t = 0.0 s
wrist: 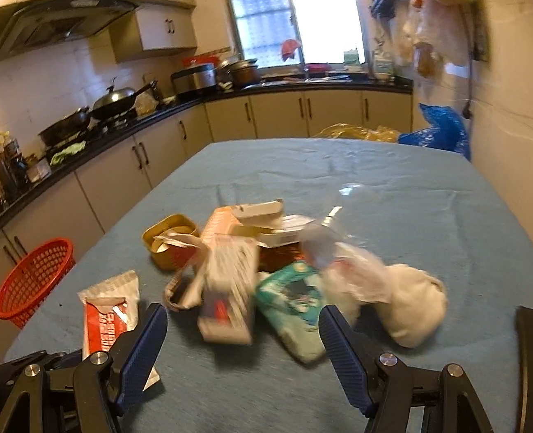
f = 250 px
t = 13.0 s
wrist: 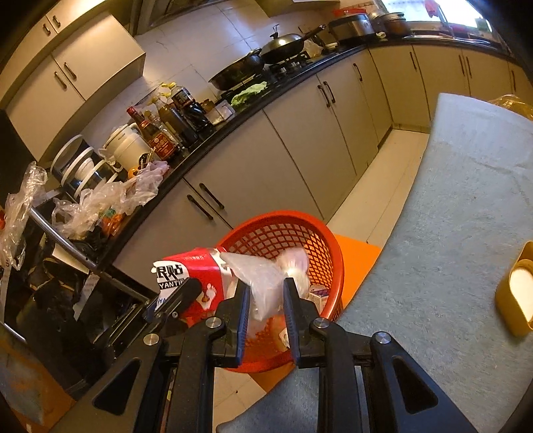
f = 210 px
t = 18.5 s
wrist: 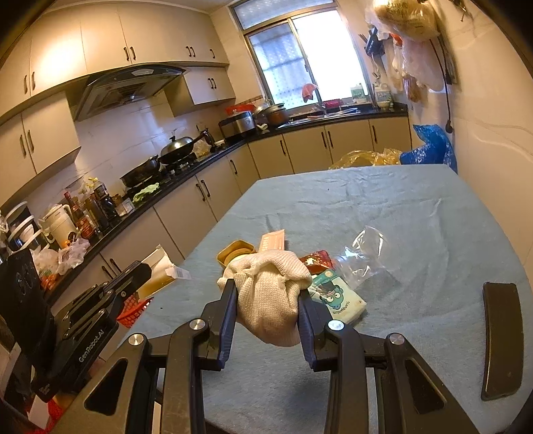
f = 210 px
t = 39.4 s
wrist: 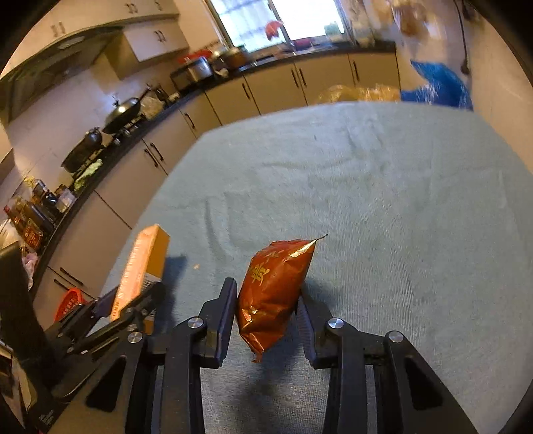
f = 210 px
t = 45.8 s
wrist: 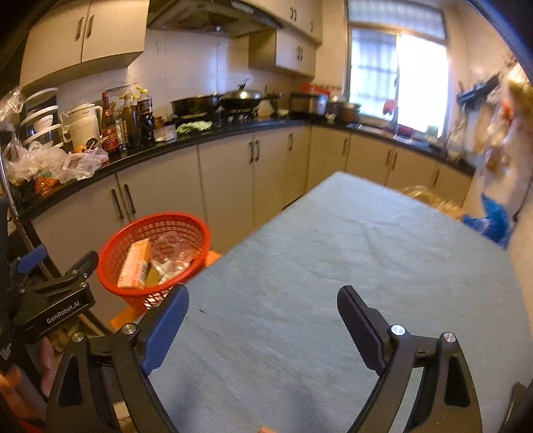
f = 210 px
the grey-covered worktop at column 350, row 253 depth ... 12.0 inches
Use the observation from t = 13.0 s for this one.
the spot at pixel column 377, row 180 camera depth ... 44.9 inches
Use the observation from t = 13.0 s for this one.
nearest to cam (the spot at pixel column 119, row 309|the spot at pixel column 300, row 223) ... The spot at pixel column 300, row 223
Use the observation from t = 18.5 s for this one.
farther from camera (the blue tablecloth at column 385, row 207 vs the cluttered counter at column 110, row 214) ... The cluttered counter
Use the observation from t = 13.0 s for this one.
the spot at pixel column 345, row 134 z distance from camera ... 39.2 inches
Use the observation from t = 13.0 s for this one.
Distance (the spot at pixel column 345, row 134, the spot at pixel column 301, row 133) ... 14.5 inches
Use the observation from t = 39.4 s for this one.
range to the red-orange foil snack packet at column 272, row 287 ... 3.9 inches
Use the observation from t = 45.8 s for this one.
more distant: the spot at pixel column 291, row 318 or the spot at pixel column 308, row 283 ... The spot at pixel column 308, row 283
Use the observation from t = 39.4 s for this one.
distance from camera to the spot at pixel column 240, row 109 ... 54.9 inches
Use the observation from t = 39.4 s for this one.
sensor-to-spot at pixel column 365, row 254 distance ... 5.8 inches
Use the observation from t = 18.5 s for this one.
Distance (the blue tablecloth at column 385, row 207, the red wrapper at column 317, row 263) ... 9.3 inches
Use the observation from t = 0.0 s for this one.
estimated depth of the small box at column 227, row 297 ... 6.7 inches
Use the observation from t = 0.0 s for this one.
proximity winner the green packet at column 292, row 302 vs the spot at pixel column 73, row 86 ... The green packet at column 292, row 302
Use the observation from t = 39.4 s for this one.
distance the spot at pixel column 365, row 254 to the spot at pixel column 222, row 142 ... 14.0 inches
